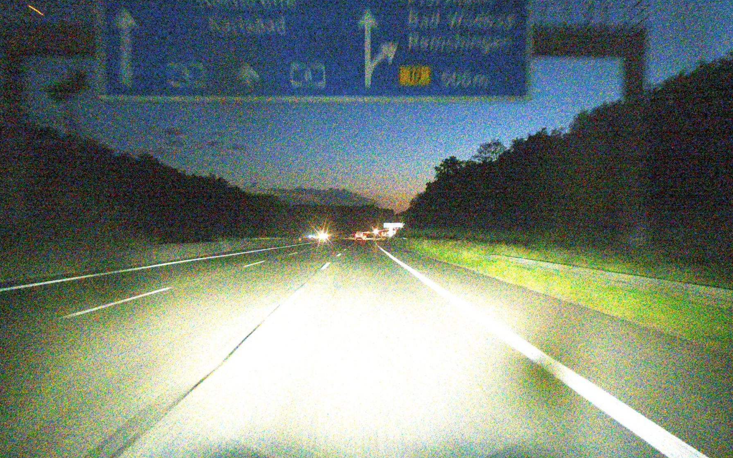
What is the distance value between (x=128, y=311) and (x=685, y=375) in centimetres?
961

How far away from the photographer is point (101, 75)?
20.7 metres

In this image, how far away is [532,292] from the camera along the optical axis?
61.4 feet

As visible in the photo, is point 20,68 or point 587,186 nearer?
point 20,68

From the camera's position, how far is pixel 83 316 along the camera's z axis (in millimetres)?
11683

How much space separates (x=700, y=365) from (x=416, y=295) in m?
9.35

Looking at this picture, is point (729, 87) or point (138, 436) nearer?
point (138, 436)

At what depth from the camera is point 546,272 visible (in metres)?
19.5

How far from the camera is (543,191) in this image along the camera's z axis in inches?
1410

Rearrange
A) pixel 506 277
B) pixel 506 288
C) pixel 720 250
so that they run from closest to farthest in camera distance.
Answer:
pixel 720 250, pixel 506 288, pixel 506 277

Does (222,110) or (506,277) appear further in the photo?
(506,277)

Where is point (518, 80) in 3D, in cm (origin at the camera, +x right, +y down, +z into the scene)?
(478, -444, 2086)

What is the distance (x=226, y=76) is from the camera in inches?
817

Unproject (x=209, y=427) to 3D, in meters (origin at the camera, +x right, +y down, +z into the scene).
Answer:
(-1.22, 1.48, 5.18)

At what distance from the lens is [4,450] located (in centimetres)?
461

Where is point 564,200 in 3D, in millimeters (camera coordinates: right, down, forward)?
(9373, -1315, 31359)

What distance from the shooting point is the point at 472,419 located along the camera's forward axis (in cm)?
555

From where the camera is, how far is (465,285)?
20648 millimetres

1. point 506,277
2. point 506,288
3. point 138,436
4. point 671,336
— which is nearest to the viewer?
point 138,436

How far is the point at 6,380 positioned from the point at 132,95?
15.6 m

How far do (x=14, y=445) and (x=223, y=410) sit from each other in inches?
63.4

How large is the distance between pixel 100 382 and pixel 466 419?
3.74 meters

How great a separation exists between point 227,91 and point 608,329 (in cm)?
1401
